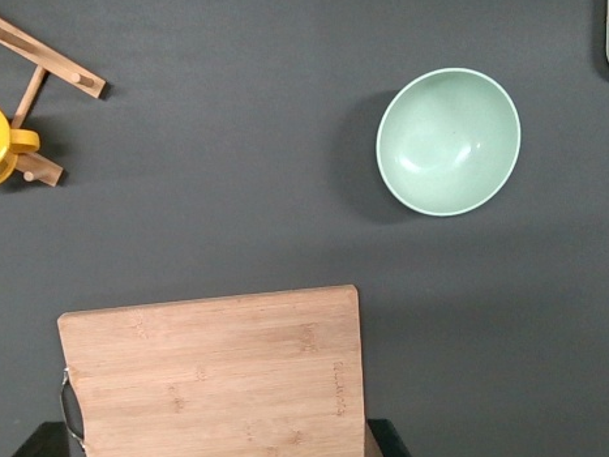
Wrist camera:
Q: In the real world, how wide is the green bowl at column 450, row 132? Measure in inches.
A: approximately 5.2 in
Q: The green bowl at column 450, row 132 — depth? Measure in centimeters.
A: approximately 50.6 cm
